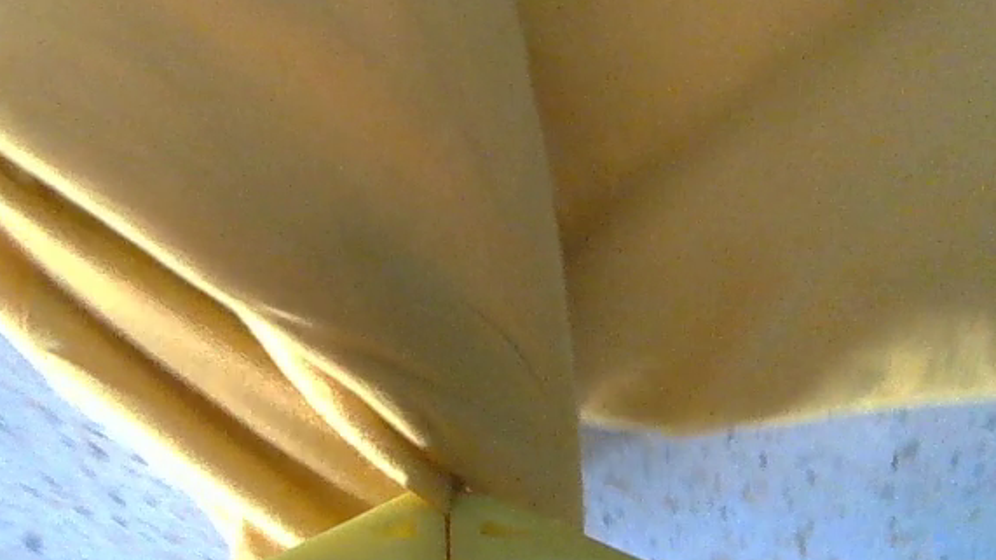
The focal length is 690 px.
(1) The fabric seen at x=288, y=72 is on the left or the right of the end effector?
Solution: Left
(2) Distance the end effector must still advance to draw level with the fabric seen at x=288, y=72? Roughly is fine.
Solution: 2 in
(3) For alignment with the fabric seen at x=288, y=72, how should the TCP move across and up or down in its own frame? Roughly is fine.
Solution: Left 1 in and up 2 in
